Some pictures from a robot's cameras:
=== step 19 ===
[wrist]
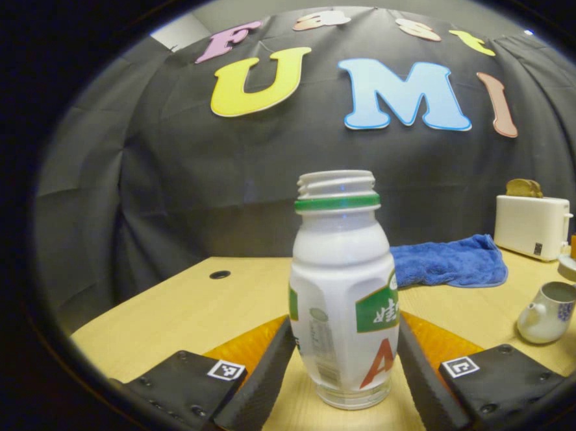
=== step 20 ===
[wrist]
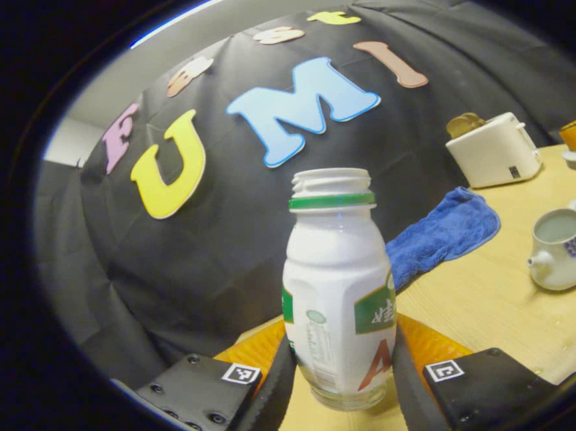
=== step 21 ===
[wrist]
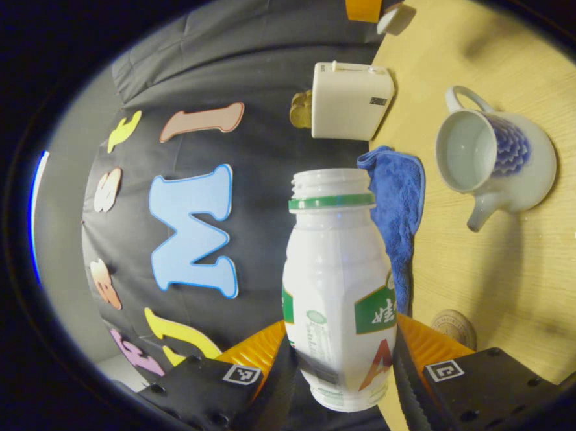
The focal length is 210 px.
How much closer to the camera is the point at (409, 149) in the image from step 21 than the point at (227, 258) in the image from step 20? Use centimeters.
18.6cm
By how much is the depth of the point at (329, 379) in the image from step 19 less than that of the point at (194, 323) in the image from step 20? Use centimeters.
39.1cm
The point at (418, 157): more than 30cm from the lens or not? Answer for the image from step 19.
yes
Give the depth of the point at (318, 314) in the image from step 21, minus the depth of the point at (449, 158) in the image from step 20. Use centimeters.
-28.5cm
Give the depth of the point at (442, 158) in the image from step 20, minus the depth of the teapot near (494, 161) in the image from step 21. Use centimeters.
30.6cm
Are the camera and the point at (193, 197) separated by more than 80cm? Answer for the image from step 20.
no
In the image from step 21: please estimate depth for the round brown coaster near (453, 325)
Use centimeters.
13.4cm
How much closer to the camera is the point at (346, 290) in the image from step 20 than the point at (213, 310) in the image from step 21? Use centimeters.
35.8cm
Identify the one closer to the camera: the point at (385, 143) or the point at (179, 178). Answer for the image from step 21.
the point at (385, 143)
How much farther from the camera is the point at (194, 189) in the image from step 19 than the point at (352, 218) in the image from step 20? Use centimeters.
41.2cm
